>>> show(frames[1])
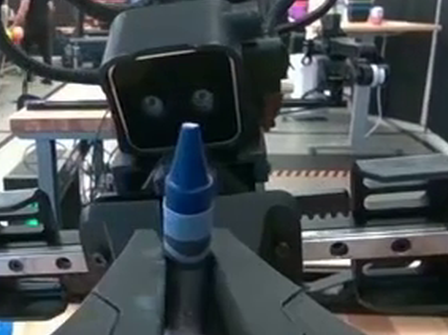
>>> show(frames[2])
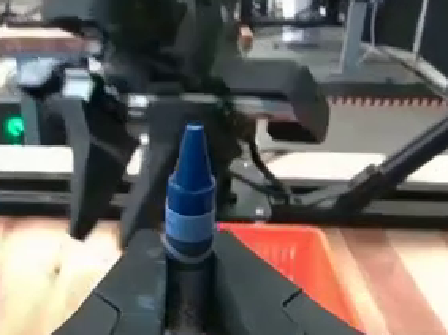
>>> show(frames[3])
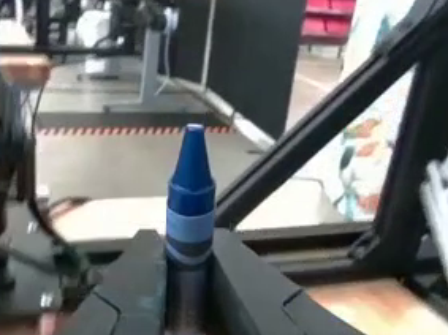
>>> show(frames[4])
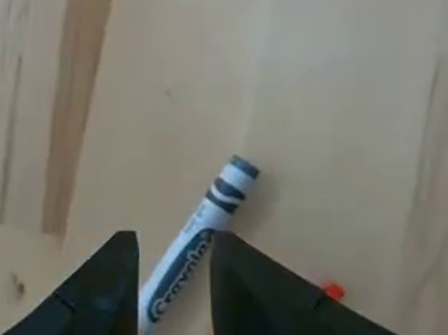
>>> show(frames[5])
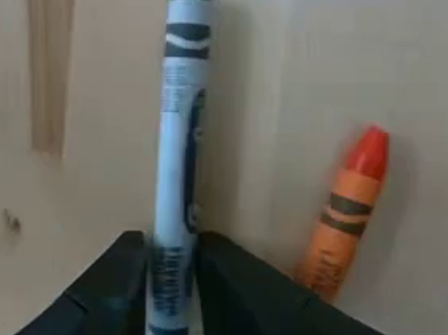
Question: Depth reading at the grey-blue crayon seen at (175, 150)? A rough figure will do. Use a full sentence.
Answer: The camera is separated from the grey-blue crayon seen at (175, 150) by 90 mm.

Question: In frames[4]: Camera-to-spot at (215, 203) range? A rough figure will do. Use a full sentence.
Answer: The z-distance from the camera to the spot at (215, 203) is 132 mm.

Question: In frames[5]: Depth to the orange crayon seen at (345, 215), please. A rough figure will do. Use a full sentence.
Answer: The distance from the camera to the orange crayon seen at (345, 215) is 96 mm.

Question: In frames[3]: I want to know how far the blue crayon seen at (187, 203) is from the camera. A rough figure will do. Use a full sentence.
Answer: The photo places the blue crayon seen at (187, 203) at a depth of 87 mm.

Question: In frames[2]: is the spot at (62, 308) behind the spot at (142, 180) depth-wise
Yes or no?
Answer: Yes

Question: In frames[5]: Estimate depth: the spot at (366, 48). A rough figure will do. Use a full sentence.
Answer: Relative to the camera, the spot at (366, 48) sits at a depth of 97 mm.

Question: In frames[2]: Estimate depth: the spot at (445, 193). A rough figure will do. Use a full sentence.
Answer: Seen from the camera, the spot at (445, 193) lies at a depth of 590 mm.

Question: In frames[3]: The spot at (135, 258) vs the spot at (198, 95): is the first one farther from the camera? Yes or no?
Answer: No

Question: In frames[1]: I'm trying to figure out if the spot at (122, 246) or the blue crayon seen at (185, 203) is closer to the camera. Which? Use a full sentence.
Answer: Measured from the camera, the closer of the spot at (122, 246) and the blue crayon seen at (185, 203) is the blue crayon seen at (185, 203).

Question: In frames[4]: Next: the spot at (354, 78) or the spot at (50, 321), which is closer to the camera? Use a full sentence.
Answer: Comparing how far the spot at (354, 78) and the spot at (50, 321) are from the camera, the nearer is the spot at (50, 321).

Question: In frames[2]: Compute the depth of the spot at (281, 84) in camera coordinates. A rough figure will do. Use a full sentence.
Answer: Measured from the camera, the spot at (281, 84) is 225 mm away.

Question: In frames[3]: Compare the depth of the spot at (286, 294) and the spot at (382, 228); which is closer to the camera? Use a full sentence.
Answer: The spot at (286, 294) and the spot at (382, 228) differ in depth, and the closer of them is the spot at (286, 294).

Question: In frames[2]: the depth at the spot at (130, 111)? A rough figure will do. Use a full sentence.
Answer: The z-distance from the camera to the spot at (130, 111) is 288 mm.

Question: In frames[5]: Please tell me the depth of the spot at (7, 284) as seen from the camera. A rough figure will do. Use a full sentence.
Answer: Seen from the camera, the spot at (7, 284) lies at a depth of 95 mm.

